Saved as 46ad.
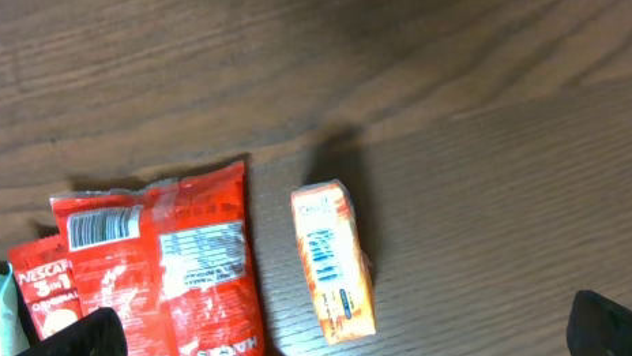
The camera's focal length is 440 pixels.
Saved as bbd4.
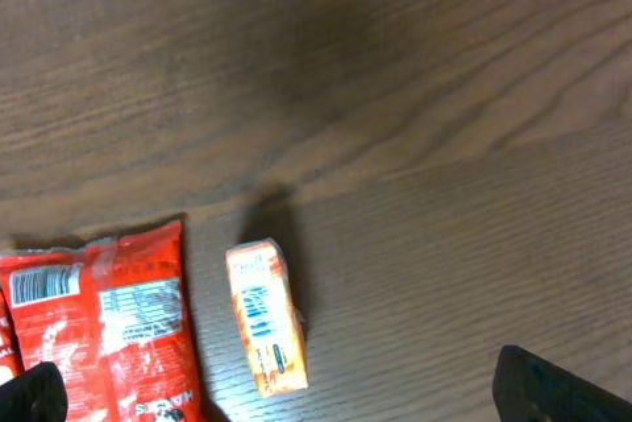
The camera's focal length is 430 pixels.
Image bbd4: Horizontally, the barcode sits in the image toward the left.
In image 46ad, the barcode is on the left.
